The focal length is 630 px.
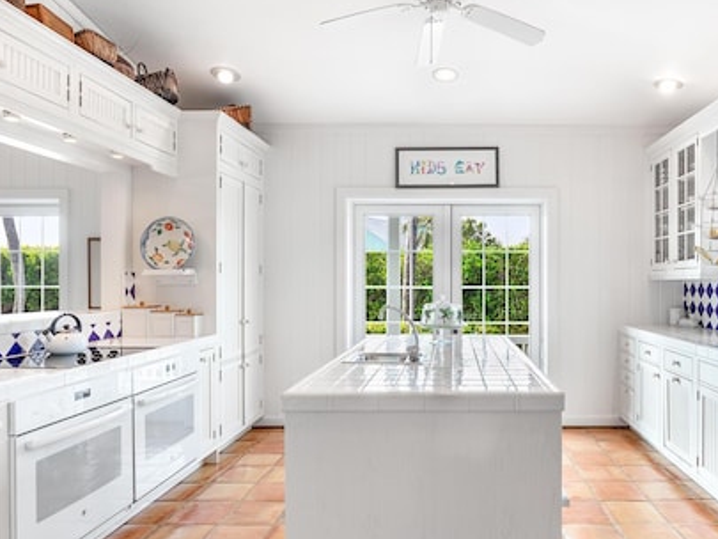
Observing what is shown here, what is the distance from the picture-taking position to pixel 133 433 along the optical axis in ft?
10.5

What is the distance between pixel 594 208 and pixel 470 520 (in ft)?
12.1

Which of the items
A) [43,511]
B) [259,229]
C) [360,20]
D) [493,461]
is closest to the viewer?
[493,461]

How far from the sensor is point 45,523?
2.52 meters

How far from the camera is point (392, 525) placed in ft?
6.42

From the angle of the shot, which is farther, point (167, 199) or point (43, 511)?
point (167, 199)

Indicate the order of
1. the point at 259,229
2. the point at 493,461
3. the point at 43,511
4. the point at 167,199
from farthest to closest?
the point at 259,229, the point at 167,199, the point at 43,511, the point at 493,461

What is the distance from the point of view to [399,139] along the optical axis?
520 centimetres

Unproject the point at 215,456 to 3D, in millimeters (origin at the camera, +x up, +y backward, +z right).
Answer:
(-1259, -4321, -952)

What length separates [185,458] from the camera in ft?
12.3

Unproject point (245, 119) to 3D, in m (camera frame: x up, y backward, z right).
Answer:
(1.09, -4.79, -0.81)

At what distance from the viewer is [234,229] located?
4.61m

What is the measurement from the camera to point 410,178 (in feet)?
16.9

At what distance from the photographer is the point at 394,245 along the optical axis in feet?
17.5

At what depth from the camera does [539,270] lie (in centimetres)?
521

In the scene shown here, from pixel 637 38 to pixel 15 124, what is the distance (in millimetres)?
3265

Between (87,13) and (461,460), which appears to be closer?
(461,460)

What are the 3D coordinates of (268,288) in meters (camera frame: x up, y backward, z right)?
(-0.16, -5.30, -0.73)

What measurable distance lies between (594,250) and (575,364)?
3.10 feet

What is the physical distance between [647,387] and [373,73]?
2874 mm

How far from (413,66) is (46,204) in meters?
2.29

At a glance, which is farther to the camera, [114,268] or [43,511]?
[114,268]

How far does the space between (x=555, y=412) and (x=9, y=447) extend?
190cm
